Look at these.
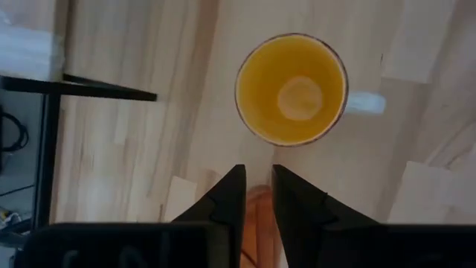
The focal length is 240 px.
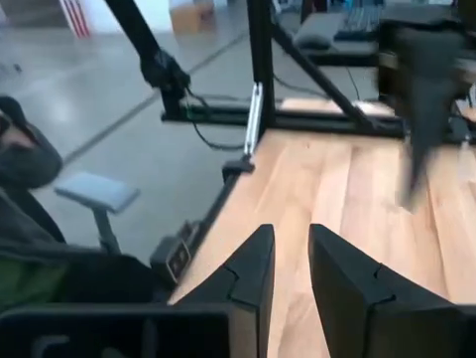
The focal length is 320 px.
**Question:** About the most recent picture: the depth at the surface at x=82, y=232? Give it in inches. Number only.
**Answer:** 63.9

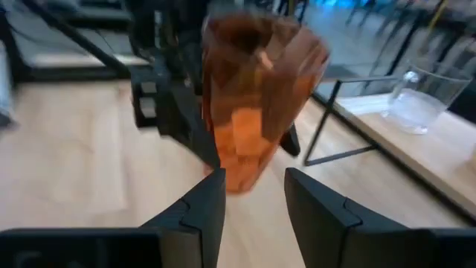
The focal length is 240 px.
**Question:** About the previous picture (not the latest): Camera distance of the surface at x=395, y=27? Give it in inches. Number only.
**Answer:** 6.1

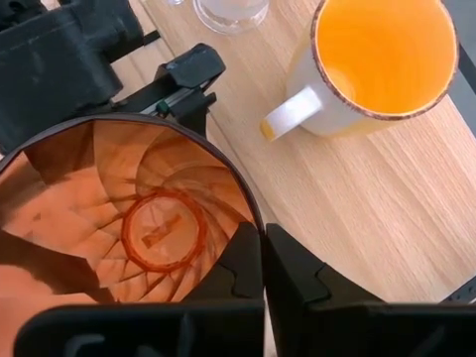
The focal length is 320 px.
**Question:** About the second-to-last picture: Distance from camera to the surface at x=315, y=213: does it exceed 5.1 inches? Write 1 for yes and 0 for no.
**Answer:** 0

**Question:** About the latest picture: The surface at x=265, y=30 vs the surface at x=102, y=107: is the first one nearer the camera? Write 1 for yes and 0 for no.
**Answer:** 0

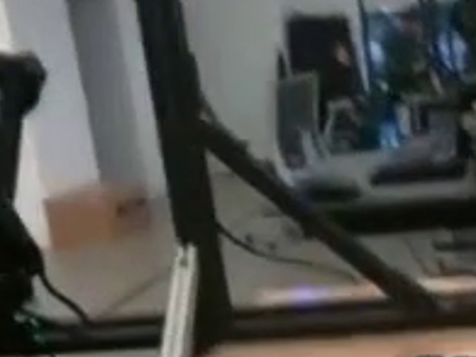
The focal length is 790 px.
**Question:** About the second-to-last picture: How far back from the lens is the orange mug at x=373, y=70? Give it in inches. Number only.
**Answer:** 8.6

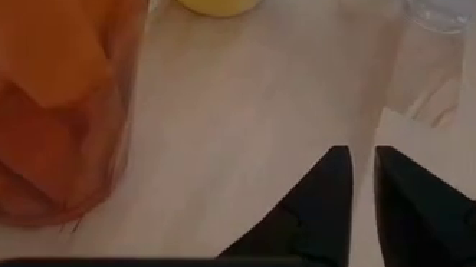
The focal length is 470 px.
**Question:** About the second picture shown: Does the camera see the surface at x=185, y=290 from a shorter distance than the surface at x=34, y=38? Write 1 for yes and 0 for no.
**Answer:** 1

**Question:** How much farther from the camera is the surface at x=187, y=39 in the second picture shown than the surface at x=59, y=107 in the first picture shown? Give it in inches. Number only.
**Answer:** 165.3

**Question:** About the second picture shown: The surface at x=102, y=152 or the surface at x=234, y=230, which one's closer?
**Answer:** surface at x=234, y=230

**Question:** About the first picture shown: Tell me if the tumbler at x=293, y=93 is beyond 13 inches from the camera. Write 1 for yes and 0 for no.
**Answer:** 0

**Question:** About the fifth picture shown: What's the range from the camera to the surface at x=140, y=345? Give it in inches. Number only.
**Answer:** 33.5

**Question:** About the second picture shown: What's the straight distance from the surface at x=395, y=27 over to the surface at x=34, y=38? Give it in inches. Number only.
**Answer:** 267.2

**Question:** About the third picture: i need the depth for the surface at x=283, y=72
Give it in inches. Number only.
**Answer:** 5.4

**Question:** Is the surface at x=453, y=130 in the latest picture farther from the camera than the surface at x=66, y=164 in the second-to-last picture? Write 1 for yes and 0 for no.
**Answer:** 0

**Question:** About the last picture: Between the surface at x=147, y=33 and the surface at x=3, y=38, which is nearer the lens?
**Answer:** surface at x=3, y=38

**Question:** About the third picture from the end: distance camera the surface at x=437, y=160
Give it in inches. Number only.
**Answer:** 11.3

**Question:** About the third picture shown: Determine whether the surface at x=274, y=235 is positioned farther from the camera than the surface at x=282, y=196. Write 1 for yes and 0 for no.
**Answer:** 0

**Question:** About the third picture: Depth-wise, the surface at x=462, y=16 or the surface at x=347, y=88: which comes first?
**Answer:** surface at x=347, y=88

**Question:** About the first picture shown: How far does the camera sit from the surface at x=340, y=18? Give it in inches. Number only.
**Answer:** 10.2

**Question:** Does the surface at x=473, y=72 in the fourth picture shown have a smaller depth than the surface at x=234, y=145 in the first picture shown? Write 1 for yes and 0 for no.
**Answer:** 0

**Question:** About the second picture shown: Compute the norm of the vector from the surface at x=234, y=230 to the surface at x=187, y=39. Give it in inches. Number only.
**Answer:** 182.8

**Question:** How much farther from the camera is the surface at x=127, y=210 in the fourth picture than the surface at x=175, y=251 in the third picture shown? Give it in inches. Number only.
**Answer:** 3.6

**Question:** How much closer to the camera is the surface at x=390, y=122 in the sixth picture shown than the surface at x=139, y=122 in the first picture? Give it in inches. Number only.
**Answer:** 4.0

